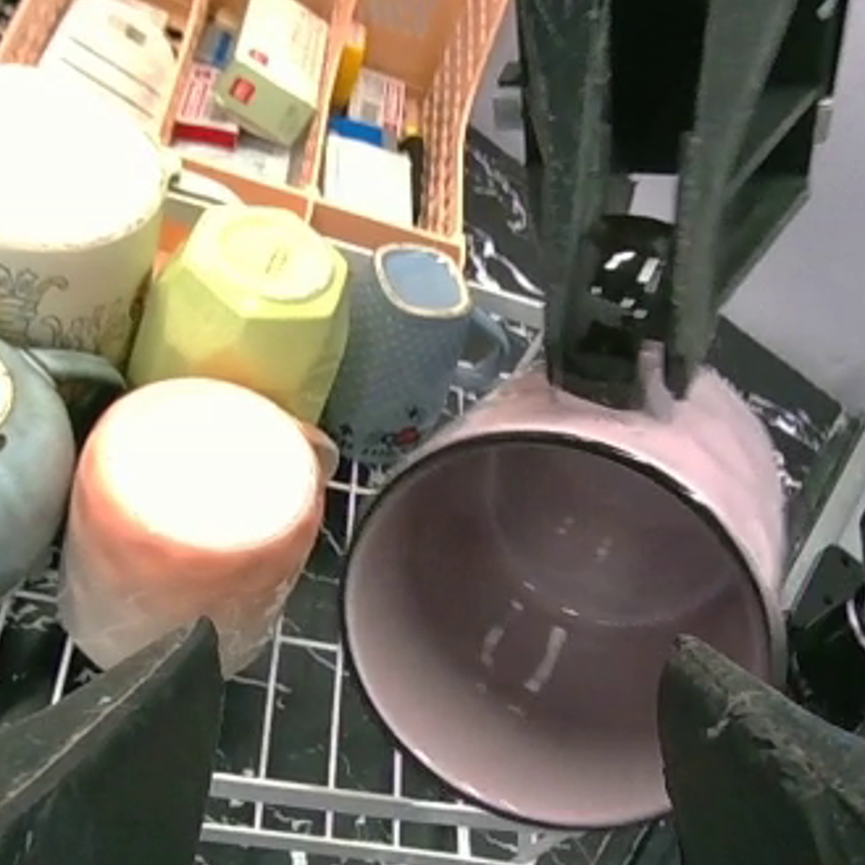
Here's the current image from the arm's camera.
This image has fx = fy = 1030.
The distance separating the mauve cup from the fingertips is eleven centimetres.
